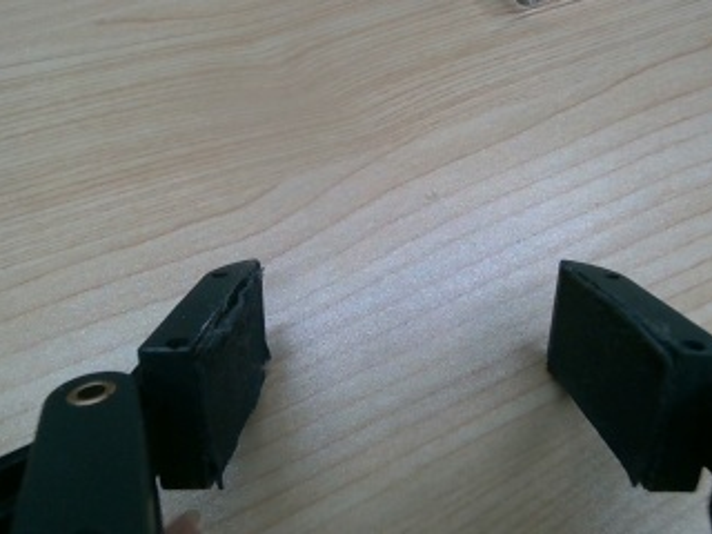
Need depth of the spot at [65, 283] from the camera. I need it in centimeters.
Approximately 11.8cm.
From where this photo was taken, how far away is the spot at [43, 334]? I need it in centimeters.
It's roughly 11.1cm from the lens.
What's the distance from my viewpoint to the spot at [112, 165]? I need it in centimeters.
Depth: 13.6cm.
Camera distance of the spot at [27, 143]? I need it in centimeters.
Roughly 14.1cm.
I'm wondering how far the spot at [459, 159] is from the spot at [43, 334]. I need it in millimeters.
Approximately 114mm.
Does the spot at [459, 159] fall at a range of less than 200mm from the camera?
yes
